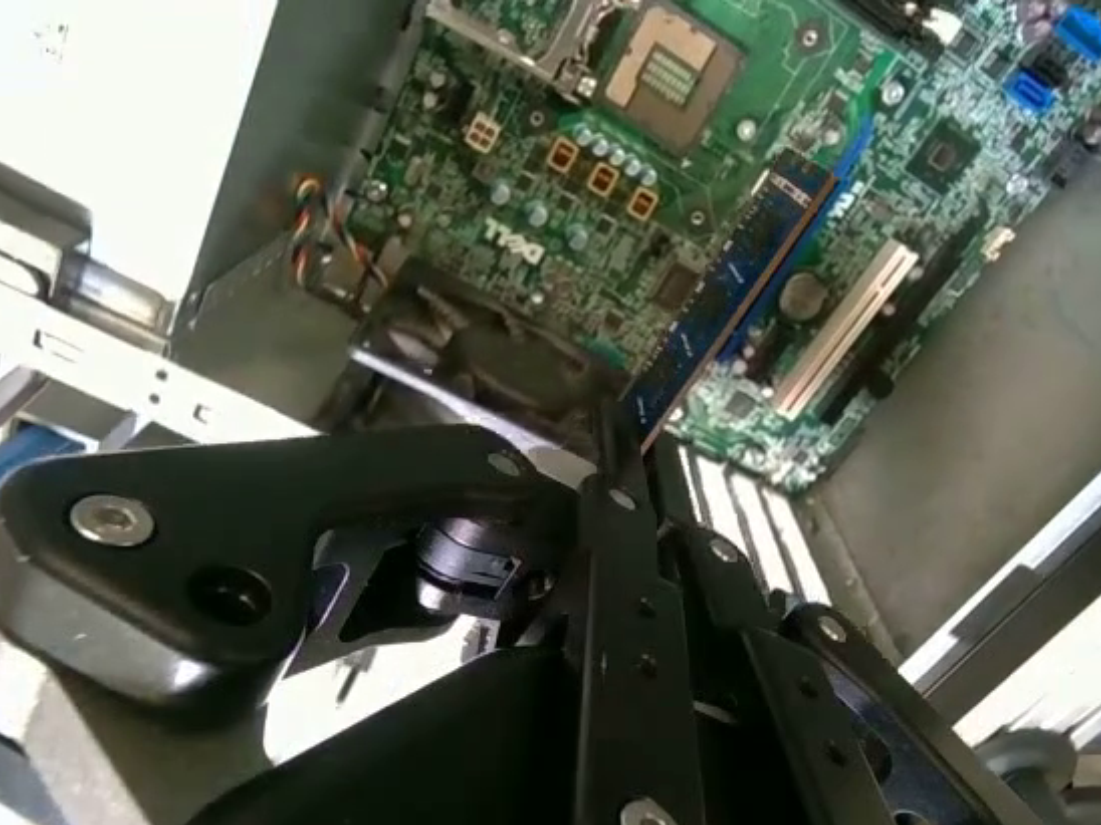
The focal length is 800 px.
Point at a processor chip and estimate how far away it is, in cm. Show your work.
Location: (676, 69)
Endpoints: (626, 50), (716, 103)
Size in the image = sqrt((716 - 626)^2 + (103 - 50)^2) = 104 px
Actual size ≈ 3.9 cm
Depth = focal length * actual size / size in the image = 800 * 3.9 / 104 = 30.0 cm
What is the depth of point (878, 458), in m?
0.357
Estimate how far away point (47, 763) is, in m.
0.067
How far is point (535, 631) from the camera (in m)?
0.104
